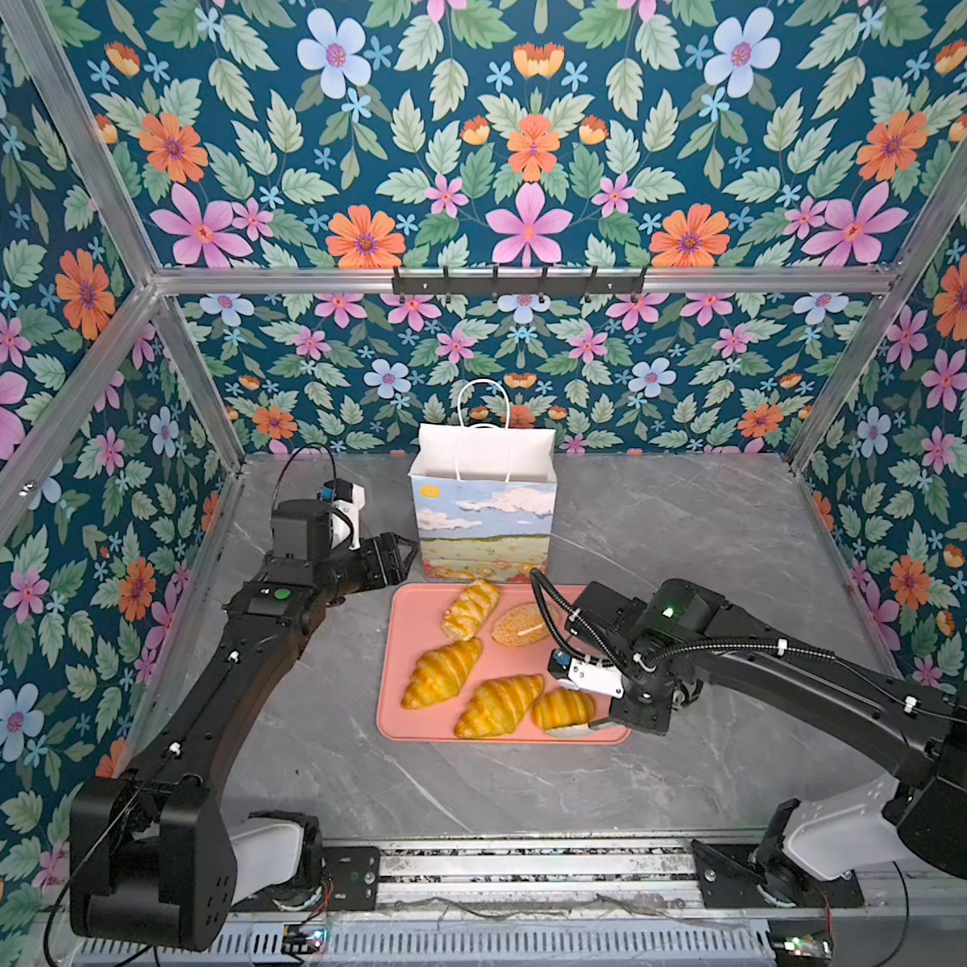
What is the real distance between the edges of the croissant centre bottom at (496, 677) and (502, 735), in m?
0.083
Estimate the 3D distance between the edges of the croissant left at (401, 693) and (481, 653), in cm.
13.6
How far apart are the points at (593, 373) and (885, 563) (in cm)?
60.9
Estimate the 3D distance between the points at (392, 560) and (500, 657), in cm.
30.1
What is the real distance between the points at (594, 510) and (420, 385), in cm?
41.3
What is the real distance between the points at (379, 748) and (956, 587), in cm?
88.4
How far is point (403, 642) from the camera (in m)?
0.961
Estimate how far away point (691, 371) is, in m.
1.113
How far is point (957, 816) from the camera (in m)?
0.414
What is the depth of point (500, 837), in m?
0.807
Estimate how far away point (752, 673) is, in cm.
49.8
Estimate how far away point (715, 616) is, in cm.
53.3
